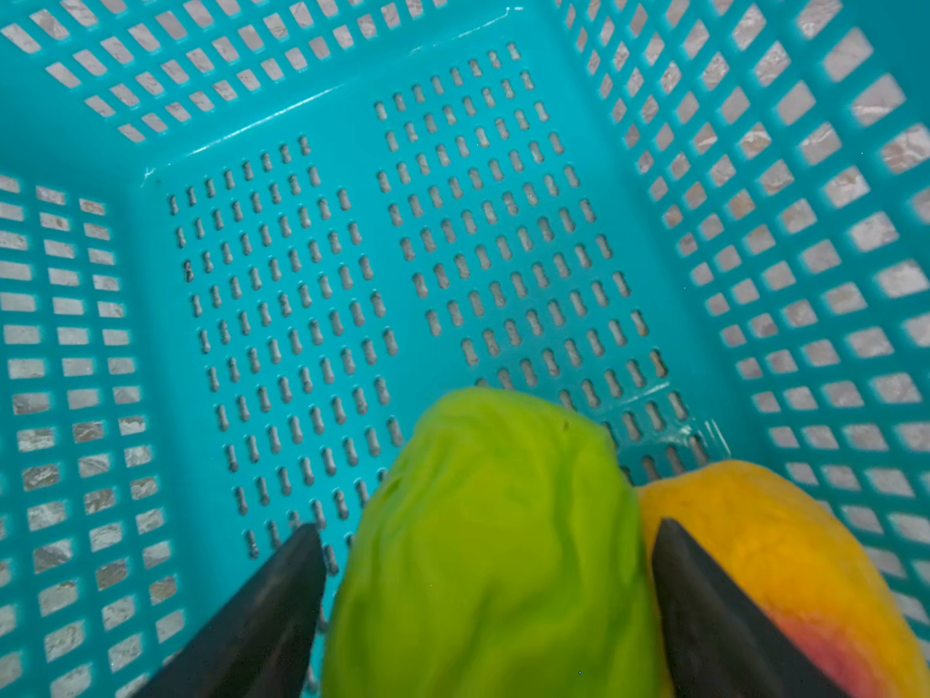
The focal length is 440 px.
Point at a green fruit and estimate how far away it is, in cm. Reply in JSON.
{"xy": [496, 595], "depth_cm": 7.5}
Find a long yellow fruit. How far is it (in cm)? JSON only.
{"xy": [792, 557], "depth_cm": 9.2}
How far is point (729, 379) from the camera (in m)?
0.159
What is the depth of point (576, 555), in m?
0.080
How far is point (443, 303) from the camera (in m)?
0.176
